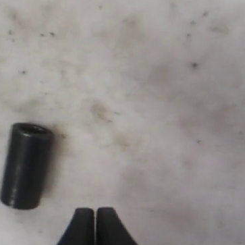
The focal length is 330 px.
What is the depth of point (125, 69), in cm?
13.7
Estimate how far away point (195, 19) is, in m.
0.131
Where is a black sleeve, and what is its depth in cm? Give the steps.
Pixel: (28, 165)
Edges: (20, 209), (34, 124)
Size in the image = √((34 − 20)² + (209 − 124)²) = 86 px
Real size ≈ 3.7 cm
Depth = focal length × real size ÷ size in the image = 330 × 3.7 ÷ 86 = 14.2 cm
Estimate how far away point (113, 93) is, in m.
0.140
